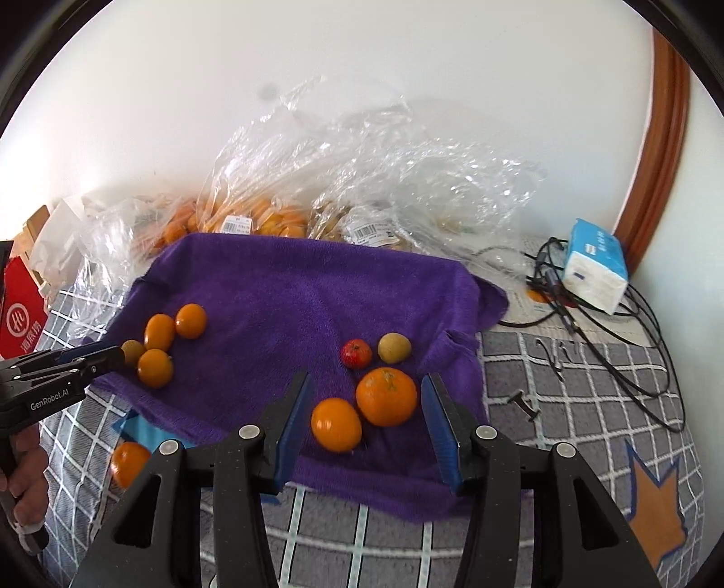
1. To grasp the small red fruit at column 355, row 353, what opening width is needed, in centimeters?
2.5 cm
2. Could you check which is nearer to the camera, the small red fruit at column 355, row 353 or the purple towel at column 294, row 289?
The small red fruit is nearer the lens.
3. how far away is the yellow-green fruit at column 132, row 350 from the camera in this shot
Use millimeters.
The yellow-green fruit at column 132, row 350 sits about 189 mm away.
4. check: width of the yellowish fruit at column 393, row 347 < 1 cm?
no
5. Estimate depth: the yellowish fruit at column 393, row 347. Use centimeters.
Around 20.7 cm.
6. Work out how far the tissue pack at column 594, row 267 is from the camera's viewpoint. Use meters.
It's roughly 0.248 m from the lens.
